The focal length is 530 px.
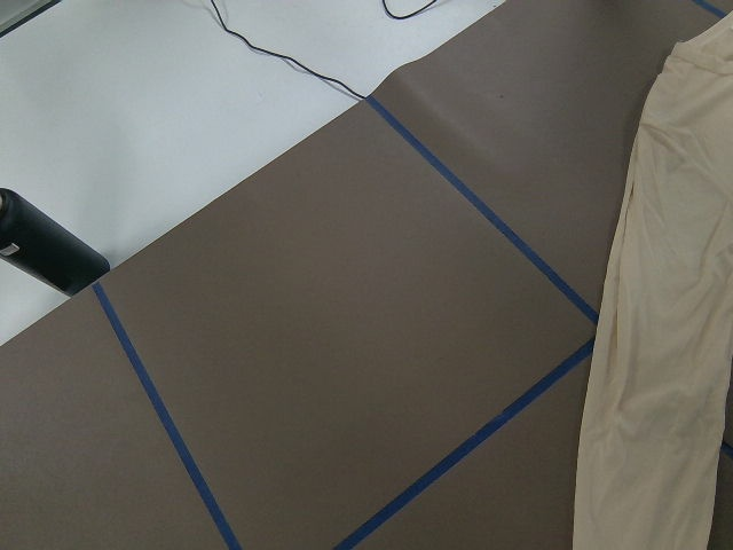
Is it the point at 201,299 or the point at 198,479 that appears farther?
the point at 201,299

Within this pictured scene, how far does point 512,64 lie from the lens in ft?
2.171

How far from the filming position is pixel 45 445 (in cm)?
55.3

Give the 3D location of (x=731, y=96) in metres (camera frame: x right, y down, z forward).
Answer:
(0.412, -0.205, 0.598)

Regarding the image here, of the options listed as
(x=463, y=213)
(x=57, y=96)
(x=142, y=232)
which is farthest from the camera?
(x=57, y=96)

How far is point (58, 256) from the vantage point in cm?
65.9

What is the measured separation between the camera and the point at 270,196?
2.089ft

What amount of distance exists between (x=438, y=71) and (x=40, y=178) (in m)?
0.639

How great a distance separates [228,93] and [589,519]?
2.508 feet

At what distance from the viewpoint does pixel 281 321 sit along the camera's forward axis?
57.1 cm

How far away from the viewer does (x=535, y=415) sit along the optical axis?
19.50 inches

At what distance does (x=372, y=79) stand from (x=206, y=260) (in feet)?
1.326

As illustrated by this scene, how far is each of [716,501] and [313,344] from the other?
386 millimetres

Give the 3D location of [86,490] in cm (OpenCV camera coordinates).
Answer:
(-27.9, 21.2, 52.8)

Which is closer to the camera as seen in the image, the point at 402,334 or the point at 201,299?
the point at 402,334

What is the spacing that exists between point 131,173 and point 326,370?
1.627ft

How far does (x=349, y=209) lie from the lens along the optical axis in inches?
24.15

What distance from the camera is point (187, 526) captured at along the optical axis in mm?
501

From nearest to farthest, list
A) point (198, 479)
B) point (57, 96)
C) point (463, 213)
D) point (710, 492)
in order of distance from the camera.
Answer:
1. point (710, 492)
2. point (198, 479)
3. point (463, 213)
4. point (57, 96)

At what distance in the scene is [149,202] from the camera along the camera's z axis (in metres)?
0.792

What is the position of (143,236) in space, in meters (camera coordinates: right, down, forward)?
(-0.322, -0.060, 0.769)

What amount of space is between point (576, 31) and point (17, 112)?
89.6 centimetres

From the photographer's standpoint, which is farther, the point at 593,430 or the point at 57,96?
the point at 57,96
